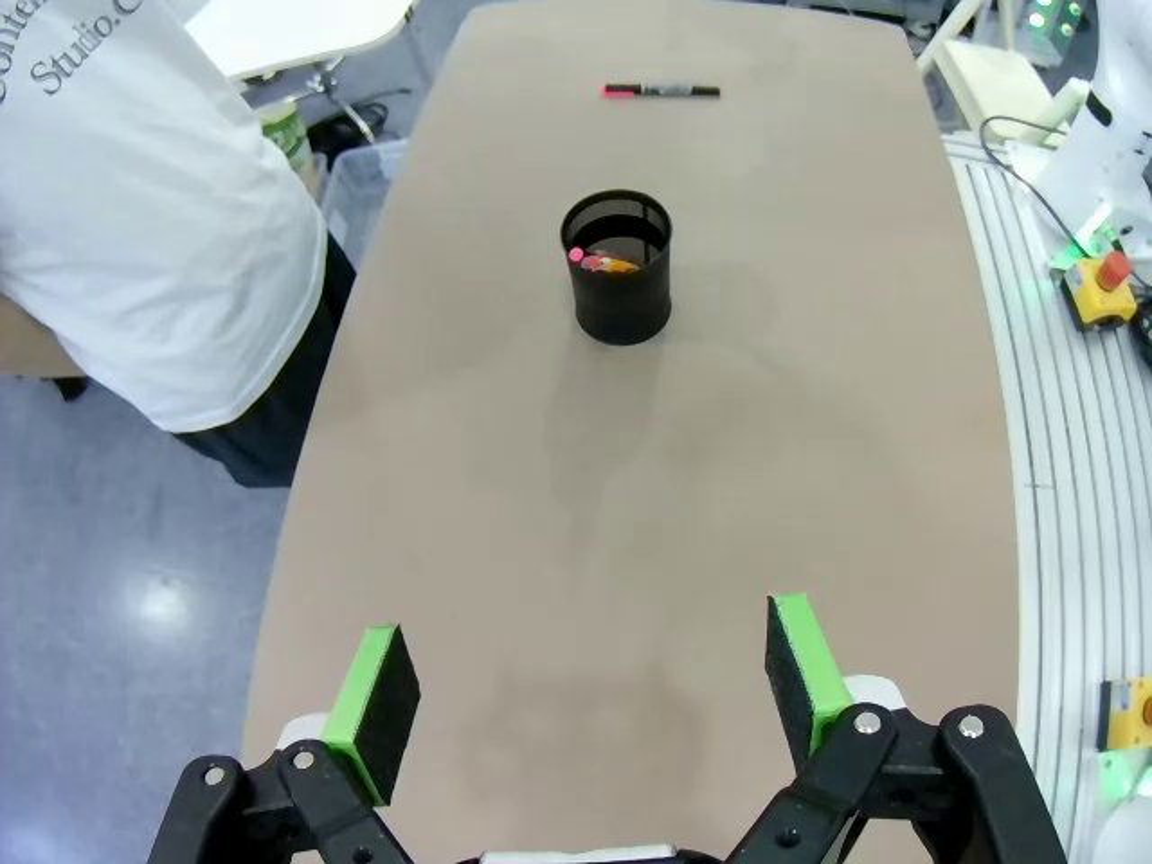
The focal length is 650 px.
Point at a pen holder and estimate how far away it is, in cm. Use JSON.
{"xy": [621, 225], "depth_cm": 50.7}
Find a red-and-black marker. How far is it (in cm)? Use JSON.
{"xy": [618, 90], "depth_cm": 65.4}
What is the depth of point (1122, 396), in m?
0.606
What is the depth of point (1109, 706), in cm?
46.6
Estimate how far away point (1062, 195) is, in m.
0.652
